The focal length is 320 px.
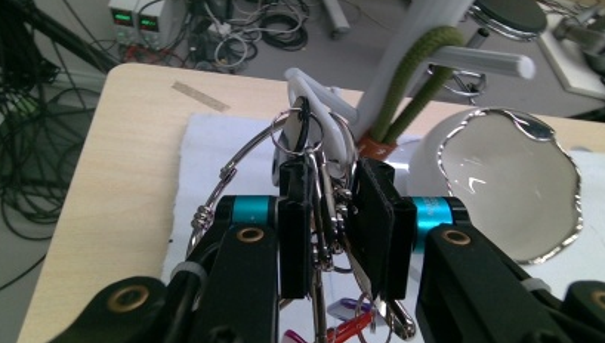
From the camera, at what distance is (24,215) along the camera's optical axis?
0.826 m

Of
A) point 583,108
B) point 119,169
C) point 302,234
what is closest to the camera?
point 302,234

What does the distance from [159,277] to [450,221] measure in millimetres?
245

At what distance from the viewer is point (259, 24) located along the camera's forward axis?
1.403m

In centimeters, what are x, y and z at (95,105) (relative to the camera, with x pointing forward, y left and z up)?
(98.4, 63.9, 20.3)

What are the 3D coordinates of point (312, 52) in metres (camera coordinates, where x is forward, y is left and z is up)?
(1.413, -0.045, 0.525)

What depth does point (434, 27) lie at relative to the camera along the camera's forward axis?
12.4cm

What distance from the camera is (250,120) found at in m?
0.335

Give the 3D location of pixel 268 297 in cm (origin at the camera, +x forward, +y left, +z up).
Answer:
(5.3, 0.6, -2.1)

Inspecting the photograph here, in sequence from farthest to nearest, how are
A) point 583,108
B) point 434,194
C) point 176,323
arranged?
point 583,108, point 434,194, point 176,323

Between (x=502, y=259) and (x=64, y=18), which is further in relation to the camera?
(x=64, y=18)

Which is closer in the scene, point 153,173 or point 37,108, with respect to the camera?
point 153,173

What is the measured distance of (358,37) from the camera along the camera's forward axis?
61.04 inches

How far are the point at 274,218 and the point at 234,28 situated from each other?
4.676 feet

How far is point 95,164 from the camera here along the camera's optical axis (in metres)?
0.293

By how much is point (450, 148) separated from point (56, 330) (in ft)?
1.121

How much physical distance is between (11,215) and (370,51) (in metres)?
1.449

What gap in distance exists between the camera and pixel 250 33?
1.368 metres

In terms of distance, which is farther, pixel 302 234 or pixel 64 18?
pixel 64 18

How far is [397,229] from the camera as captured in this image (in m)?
0.076

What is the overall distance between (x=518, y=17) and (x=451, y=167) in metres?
1.022

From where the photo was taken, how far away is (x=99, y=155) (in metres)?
0.298

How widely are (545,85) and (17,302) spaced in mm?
2350
